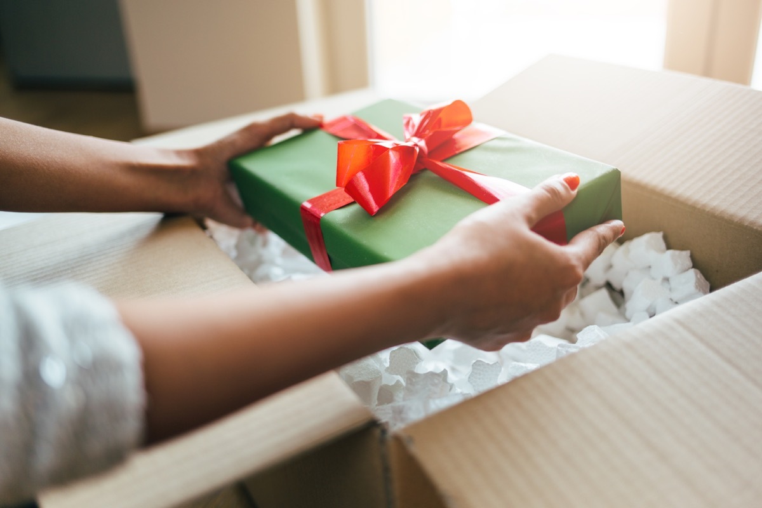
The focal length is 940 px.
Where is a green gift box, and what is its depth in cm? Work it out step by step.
Location: (416, 200)
Endpoints: (242, 197), (620, 185)
Apparent size = sqrt((620 - 242)^2 + (197 - 185)^2) = 378 px
True size: about 31.0 cm
Distance from the camera = focal length * true size / apparent size = 940 * 31.0 / 378 = 77.1 cm
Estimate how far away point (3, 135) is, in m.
0.812
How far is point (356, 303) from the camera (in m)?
0.577
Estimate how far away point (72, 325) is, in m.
0.501
